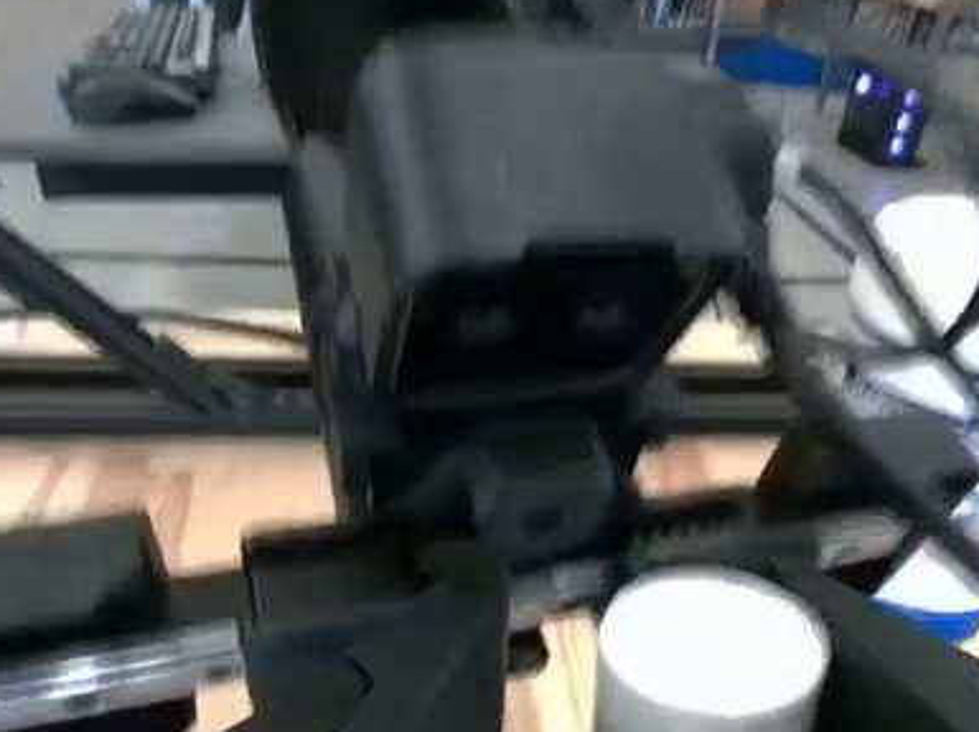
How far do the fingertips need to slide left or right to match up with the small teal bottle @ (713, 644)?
0.5 centimetres to the right
